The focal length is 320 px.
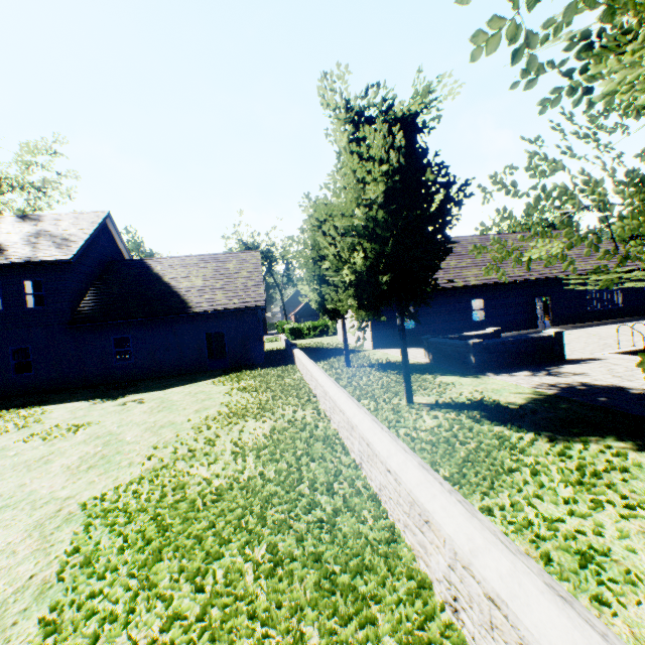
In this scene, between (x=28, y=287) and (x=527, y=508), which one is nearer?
(x=527, y=508)

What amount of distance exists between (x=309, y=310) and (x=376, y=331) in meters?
44.9

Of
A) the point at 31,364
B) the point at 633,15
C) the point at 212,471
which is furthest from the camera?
the point at 31,364

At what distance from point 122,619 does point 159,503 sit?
6.68 ft

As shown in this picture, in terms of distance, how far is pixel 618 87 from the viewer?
58.4 inches

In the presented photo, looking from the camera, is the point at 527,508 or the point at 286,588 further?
the point at 527,508

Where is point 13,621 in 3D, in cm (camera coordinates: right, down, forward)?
(-278, 269, 290)

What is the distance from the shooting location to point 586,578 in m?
2.69

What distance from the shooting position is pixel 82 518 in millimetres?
4473

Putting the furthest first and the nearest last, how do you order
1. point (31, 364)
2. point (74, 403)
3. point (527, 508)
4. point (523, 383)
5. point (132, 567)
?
point (31, 364), point (74, 403), point (523, 383), point (527, 508), point (132, 567)

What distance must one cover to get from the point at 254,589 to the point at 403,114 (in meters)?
8.81

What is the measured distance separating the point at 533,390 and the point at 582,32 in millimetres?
7683

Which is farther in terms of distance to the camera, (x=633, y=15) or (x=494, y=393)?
(x=494, y=393)

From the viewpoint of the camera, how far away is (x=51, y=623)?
111 inches

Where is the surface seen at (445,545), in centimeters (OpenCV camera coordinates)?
(94, 170, 245)

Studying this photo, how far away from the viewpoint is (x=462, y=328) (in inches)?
843

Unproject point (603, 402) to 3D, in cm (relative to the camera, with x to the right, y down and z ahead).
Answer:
(591, 169, 679)

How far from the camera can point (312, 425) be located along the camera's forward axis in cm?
708

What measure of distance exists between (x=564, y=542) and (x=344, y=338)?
11.7 meters

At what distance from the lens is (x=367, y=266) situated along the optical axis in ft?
26.0

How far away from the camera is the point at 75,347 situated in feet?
58.0

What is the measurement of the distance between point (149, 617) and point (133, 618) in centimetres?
13

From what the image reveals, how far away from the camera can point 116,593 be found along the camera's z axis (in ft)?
10.1
